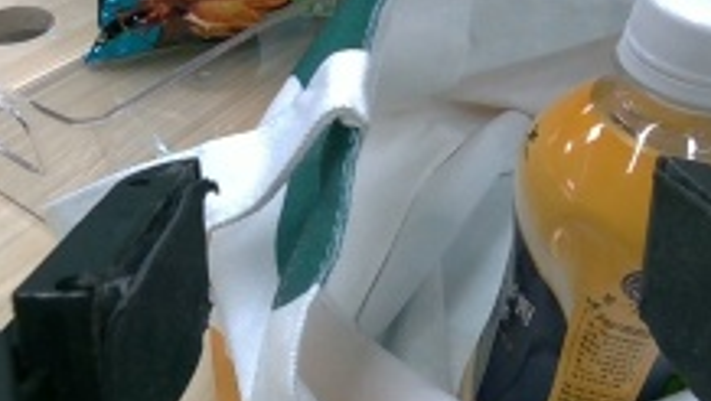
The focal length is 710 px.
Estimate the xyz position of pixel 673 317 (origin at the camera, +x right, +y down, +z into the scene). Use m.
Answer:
(0.042, 0.016, 0.094)

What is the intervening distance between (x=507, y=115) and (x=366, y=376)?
176mm

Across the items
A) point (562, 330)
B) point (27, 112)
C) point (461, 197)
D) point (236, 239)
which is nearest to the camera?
point (562, 330)

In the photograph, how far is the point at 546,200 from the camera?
6.27 inches

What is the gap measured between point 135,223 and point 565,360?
13.5 centimetres

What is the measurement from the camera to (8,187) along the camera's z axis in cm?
32.8

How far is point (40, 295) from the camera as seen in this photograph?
0.211 ft

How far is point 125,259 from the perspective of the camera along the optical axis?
0.07m

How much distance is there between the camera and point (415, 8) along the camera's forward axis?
28.3cm

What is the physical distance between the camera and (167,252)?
0.265 feet

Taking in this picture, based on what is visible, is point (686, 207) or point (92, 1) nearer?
point (686, 207)

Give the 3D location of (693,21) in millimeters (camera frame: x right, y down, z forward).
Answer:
(62, -33, 127)

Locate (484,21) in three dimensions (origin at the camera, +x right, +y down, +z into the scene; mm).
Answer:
(56, -78, 303)

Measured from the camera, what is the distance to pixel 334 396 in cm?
20.7

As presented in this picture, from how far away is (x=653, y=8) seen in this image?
13.2 cm

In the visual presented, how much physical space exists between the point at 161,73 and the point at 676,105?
323 mm

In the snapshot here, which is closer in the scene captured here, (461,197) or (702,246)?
(702,246)

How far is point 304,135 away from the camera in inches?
6.54

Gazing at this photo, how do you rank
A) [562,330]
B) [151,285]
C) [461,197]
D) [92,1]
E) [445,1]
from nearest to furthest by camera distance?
1. [151,285]
2. [562,330]
3. [445,1]
4. [461,197]
5. [92,1]

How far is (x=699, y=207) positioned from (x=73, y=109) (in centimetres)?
35.4

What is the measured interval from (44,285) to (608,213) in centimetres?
11.7

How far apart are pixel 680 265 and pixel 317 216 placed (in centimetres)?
8.9

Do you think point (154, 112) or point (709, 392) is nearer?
point (709, 392)
